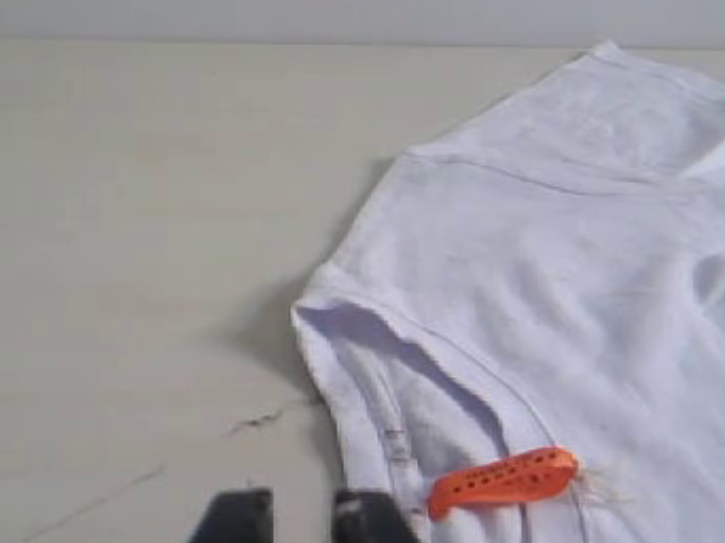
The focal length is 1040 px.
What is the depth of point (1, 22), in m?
0.67
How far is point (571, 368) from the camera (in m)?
0.41
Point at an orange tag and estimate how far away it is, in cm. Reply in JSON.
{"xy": [499, 482], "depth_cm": 34.5}
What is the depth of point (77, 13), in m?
0.67
